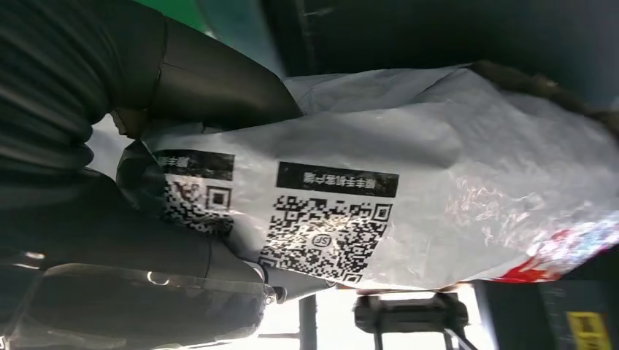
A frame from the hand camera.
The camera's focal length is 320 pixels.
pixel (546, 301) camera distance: 29 cm
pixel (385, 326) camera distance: 50 cm
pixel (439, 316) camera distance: 48 cm
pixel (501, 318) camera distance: 29 cm
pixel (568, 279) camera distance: 29 cm
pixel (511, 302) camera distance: 29 cm
